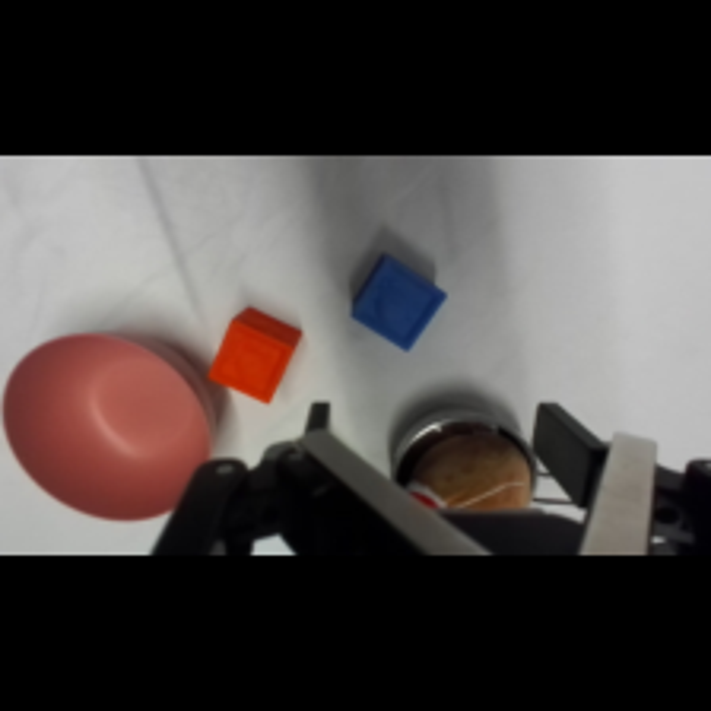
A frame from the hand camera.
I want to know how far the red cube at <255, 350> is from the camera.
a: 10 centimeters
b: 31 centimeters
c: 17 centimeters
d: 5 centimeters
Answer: b: 31 centimeters
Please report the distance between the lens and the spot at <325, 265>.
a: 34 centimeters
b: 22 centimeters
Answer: a: 34 centimeters
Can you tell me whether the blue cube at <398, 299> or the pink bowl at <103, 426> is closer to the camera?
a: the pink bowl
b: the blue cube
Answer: b: the blue cube
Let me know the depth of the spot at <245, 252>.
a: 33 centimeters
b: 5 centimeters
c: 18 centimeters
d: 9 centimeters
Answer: a: 33 centimeters
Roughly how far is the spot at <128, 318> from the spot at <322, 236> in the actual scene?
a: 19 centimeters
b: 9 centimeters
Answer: a: 19 centimeters
